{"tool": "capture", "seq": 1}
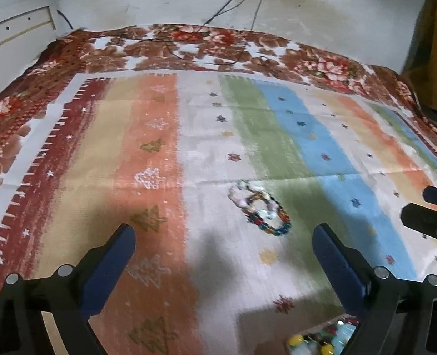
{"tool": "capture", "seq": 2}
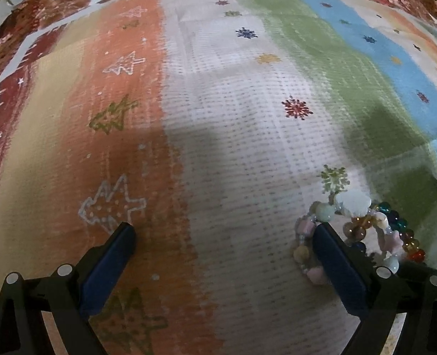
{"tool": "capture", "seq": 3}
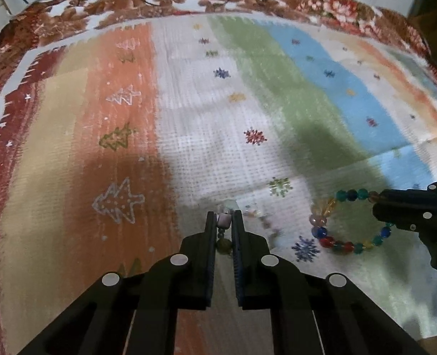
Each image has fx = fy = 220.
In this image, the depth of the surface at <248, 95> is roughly 247 mm.
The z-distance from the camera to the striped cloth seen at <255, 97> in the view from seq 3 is 246 mm.
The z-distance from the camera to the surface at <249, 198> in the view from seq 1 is 300 mm.
